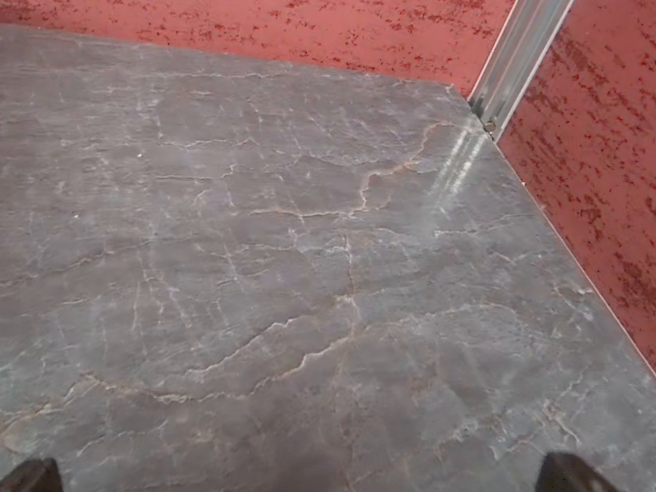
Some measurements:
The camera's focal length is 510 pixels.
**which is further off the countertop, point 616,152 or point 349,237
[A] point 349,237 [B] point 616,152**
B

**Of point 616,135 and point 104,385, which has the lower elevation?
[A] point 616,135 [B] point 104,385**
B

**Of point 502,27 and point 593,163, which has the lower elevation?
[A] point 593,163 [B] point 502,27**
A

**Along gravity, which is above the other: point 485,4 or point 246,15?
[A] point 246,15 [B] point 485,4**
B

